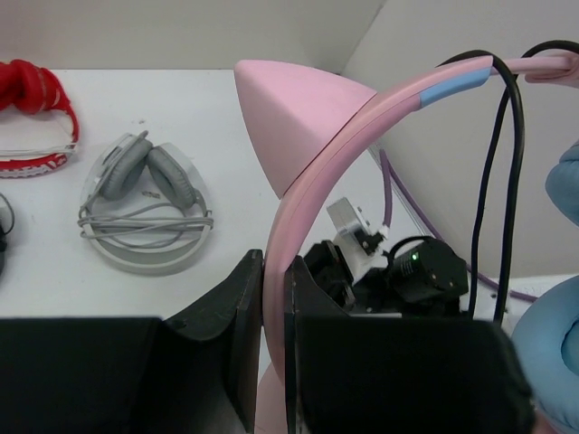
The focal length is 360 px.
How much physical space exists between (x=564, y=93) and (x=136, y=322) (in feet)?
2.647

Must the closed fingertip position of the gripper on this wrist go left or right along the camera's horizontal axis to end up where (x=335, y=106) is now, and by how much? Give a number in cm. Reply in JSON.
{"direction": "right", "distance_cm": 2.1}

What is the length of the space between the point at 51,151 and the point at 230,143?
0.321m

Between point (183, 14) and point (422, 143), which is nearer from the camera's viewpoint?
point (183, 14)

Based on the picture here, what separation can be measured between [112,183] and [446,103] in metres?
0.715

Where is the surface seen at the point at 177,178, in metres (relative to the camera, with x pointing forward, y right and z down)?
(0.553, -0.174, -0.065)

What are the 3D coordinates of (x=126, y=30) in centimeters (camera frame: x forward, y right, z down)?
(66.2, -30.7, -35.8)

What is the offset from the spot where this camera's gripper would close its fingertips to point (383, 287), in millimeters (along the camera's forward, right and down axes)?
(252, 112, 59)

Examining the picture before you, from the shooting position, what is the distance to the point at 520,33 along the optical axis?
65.7cm

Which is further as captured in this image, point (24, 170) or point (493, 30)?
point (493, 30)

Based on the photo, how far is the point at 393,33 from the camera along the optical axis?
88.6 cm

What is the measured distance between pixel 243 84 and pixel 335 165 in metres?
0.045

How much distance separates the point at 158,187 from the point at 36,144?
205 mm

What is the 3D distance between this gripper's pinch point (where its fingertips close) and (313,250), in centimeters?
24.0

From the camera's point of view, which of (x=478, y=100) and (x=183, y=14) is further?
(x=478, y=100)

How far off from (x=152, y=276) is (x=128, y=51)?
1.517 feet

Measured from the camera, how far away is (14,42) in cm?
59.8

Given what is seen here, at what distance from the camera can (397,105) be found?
4.27 inches

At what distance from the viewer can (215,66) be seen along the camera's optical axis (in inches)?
32.72

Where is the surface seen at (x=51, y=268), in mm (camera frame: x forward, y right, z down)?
(500, -339, 68)

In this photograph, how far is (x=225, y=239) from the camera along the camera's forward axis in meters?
0.631

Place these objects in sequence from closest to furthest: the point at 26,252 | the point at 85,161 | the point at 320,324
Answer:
the point at 320,324 → the point at 26,252 → the point at 85,161

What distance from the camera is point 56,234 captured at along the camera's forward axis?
52.5 cm

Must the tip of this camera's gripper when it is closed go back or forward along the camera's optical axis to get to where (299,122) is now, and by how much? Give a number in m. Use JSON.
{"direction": "back", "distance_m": 0.035}

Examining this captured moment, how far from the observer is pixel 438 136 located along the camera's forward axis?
0.840 m

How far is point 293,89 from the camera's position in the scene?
0.119 m

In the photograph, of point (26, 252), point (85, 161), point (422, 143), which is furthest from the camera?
point (422, 143)
